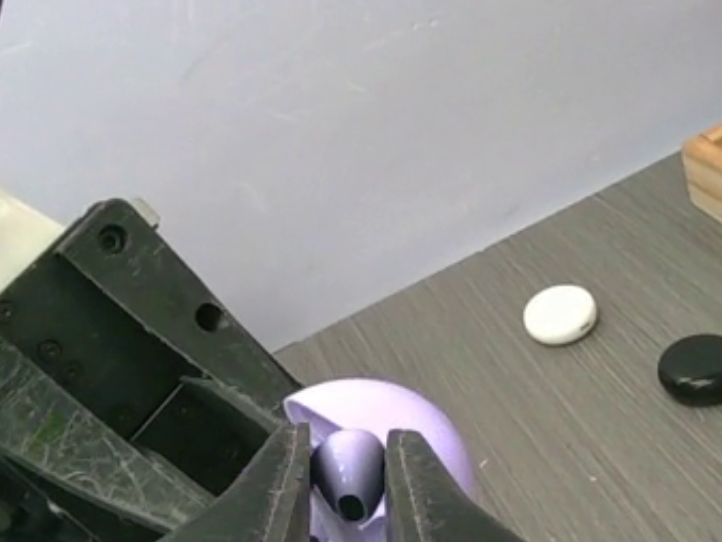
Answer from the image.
### How far apart are the surface at (103,293) and the surface at (543,493) in real space, point to point? I need it in metres. Leave out the unit.
0.321

### Determine the distance from the surface at (218,218) to the surface at (122,532). I need it in metres. Leave out the unit.
0.499

### Which one is closer up, the surface at (122,532) or the surface at (543,493)?
surface at (122,532)

### What's the z-distance of the surface at (389,30) from the camera? I need it in metres. Leave out the unit.
0.664

### Out of the surface at (197,5) and the surface at (103,293), which one is the farther away?
surface at (197,5)

### So how far away from us is the surface at (71,195) in this picture? I need it in metres. Leave out the unit.
0.663

